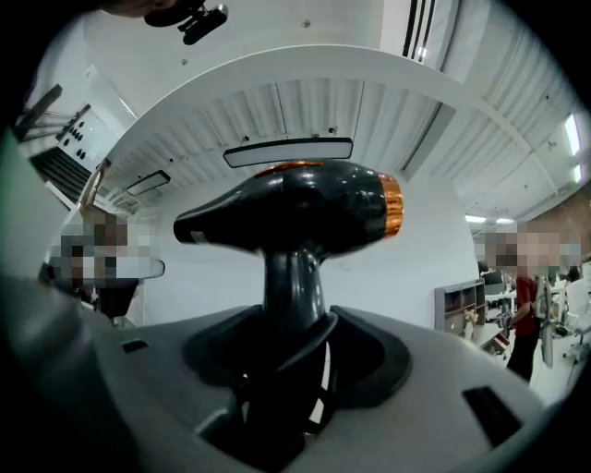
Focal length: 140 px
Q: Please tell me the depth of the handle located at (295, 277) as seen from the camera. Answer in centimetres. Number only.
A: 9.1
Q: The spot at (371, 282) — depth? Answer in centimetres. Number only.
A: 118.3
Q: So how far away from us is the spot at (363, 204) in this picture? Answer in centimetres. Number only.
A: 8.9
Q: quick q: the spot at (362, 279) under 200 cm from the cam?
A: yes
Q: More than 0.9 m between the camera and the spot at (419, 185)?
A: yes
